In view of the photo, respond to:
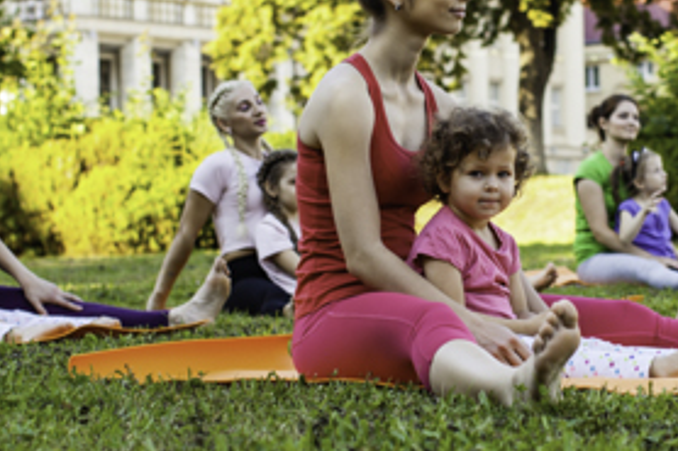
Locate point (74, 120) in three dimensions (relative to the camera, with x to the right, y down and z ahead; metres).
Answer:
(-4.40, -1.76, 23.85)

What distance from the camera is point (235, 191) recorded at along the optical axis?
8.85 meters

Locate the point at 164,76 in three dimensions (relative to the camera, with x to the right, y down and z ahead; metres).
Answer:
(-6.60, -5.68, 53.93)

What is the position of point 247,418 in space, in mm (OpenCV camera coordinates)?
(-268, 570, 4226)

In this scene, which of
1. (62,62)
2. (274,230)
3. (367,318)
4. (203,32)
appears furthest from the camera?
(203,32)

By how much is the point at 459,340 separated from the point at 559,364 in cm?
53

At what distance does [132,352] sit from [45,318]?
5.90 ft

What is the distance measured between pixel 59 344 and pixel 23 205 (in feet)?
52.0

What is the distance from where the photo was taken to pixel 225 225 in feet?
29.0

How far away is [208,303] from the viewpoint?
7.72 m

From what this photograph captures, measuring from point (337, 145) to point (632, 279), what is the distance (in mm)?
6811

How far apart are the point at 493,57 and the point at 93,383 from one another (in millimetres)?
56145

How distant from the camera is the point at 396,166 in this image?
4865 millimetres

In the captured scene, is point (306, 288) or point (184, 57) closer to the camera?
point (306, 288)

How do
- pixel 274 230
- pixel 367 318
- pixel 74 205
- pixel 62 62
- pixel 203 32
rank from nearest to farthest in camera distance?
1. pixel 367 318
2. pixel 274 230
3. pixel 74 205
4. pixel 62 62
5. pixel 203 32

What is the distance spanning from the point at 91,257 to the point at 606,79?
56.1 meters

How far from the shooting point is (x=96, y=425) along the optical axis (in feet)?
13.7

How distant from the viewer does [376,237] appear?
470 cm

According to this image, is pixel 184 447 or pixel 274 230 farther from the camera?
pixel 274 230

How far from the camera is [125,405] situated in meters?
4.62

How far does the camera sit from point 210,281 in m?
7.54

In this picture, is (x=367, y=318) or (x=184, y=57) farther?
(x=184, y=57)

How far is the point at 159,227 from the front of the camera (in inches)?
851
